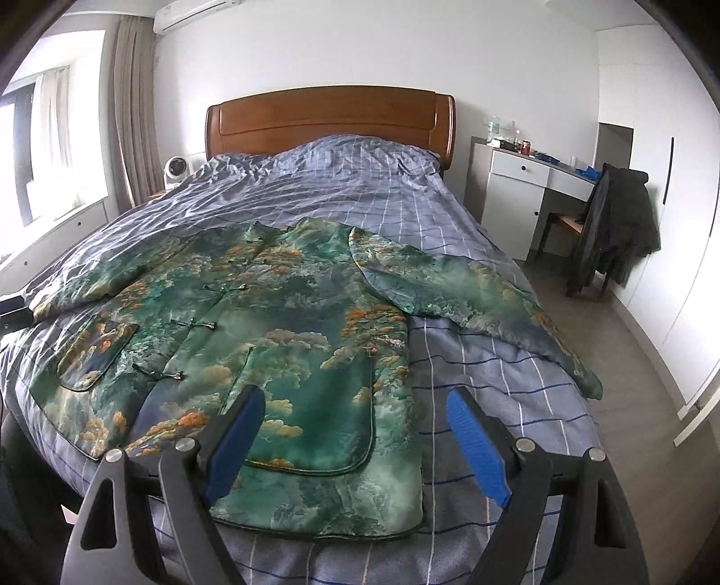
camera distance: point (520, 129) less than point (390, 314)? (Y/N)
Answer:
N
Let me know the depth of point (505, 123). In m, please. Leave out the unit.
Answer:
1.49
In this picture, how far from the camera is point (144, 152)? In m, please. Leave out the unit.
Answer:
1.73
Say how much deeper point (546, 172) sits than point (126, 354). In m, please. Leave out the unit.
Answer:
0.99
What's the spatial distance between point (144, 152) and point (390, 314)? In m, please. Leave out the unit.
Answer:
2.85
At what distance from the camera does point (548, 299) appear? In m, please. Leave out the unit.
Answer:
1.36
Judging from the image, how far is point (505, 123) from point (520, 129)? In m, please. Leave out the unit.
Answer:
0.14
